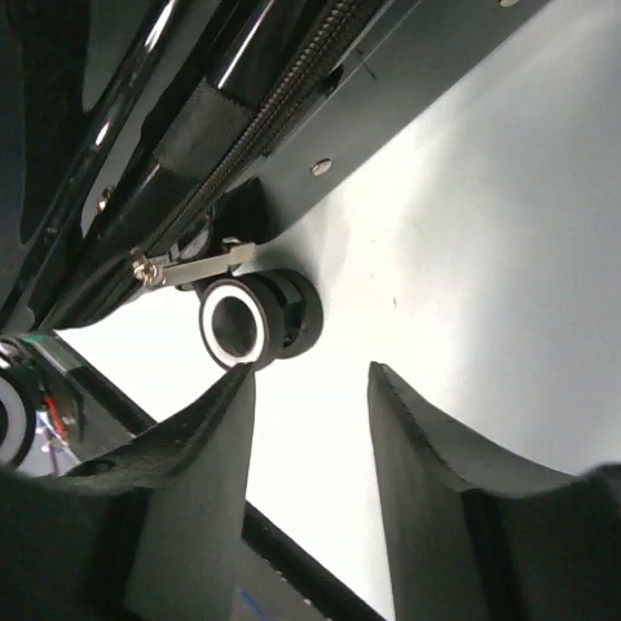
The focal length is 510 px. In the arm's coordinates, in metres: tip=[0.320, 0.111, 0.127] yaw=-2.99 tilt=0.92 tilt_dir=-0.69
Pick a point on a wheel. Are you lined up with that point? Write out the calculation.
Wheel: pixel (241, 313)
Where the gripper would land if it went straight down: (482, 288)
Offset right in the picture ≈ -0.108 m
Offset up in the picture ≈ -0.020 m
Picture right, in the arm's axes = (cos(yaw), sin(yaw)) = (cos(-2.99), sin(-2.99)) = (-0.989, -0.151)
Picture up, in the arm's axes = (-sin(yaw), cos(yaw)) = (0.151, -0.989)
Move = offset right × picture right + offset up × picture up = -0.108 × (-0.989, -0.151) + (-0.020) × (0.151, -0.989) = (0.104, 0.036) m
Target = tip + move = (0.320, 0.111) + (0.104, 0.036) = (0.424, 0.147) m
Distance to move = √(0.104² + 0.036²) = 0.110 m
Lined up (within 0.02 m)? 0.110 ≥ 0.02, so no
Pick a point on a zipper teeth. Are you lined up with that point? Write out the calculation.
Zipper teeth: pixel (255, 136)
Where the gripper would land if it went straight down: (482, 288)
Offset right in the picture ≈ -0.011 m
Offset up in the picture ≈ 0.062 m
Picture right, in the arm's axes = (cos(yaw), sin(yaw)) = (cos(-2.99), sin(-2.99)) = (-0.989, -0.151)
Picture up, in the arm's axes = (-sin(yaw), cos(yaw)) = (0.151, -0.989)
Move = offset right × picture right + offset up × picture up = -0.011 × (-0.989, -0.151) + 0.062 × (0.151, -0.989) = (0.020, -0.060) m
Target = tip + move = (0.320, 0.111) + (0.020, -0.060) = (0.340, 0.051) m
Distance to move = √(0.020² + (-0.060)²) = 0.063 m
Lined up (within 0.02 m)? 0.063 ≥ 0.02, so no
